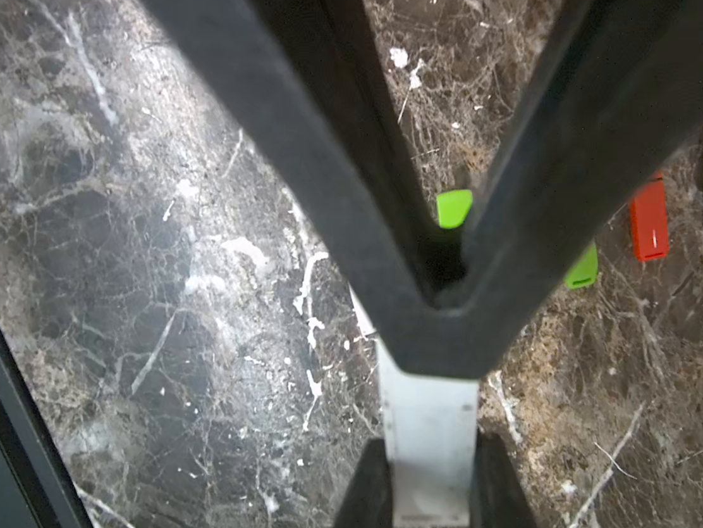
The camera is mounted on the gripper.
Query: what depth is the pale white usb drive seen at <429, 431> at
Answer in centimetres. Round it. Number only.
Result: 9
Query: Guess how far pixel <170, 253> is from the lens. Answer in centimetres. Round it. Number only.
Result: 23
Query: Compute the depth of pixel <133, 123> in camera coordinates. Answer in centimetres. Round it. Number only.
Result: 22
